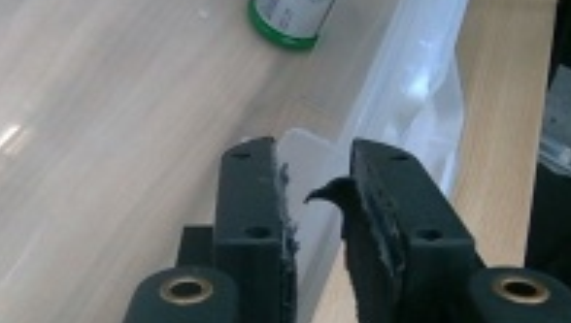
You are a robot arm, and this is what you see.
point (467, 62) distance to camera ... 33.6 centimetres.
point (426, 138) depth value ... 19.6 centimetres.
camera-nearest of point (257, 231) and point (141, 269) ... Point (257, 231).
